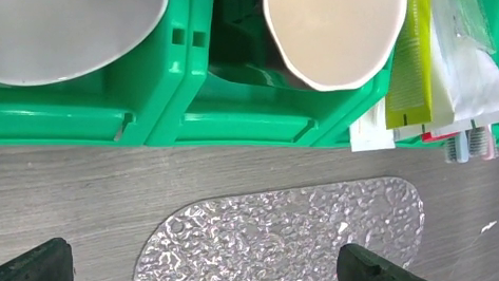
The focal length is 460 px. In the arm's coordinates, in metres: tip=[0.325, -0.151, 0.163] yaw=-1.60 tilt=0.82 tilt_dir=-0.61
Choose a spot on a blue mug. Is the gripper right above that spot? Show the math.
Blue mug: at (51, 1)
Spot straight below the gripper: (84, 176)
Gap right in the picture ≈ -0.025 m
Gap up in the picture ≈ 0.087 m
Picture right, in the arm's axes = (cos(yaw), sin(yaw)) = (cos(-1.60), sin(-1.60)) = (-0.029, -1.000)
Picture up, in the arm's axes = (-sin(yaw), cos(yaw)) = (1.000, -0.029)
Move = gap right · picture right + gap up · picture up = -0.025 · (-0.029, -1.000) + 0.087 · (1.000, -0.029) = (0.088, 0.022) m
New position = tip + move = (0.325, -0.151) + (0.088, 0.022) = (0.413, -0.129) m
Distance to move = √(0.088² + 0.022²) = 0.091 m
Lined up (within 0.02 m)? 0.091 ≥ 0.02, so no
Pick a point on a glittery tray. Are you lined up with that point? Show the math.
Glittery tray: at (234, 276)
Spot straight below the gripper: (84, 176)
Gap right in the picture ≈ 0.109 m
Gap up in the picture ≈ -0.088 m
Picture right, in the arm's axes = (cos(yaw), sin(yaw)) = (cos(-1.60), sin(-1.60)) = (-0.029, -1.000)
Picture up, in the arm's axes = (-sin(yaw), cos(yaw)) = (1.000, -0.029)
Move = gap right · picture right + gap up · picture up = 0.109 · (-0.029, -1.000) + (-0.088) · (1.000, -0.029) = (-0.091, -0.106) m
New position = tip + move = (0.325, -0.151) + (-0.091, -0.106) = (0.234, -0.257) m
Distance to move = √((-0.091)² + (-0.106)²) = 0.140 m
Lined up (within 0.02 m)? 0.140 ≥ 0.02, so no
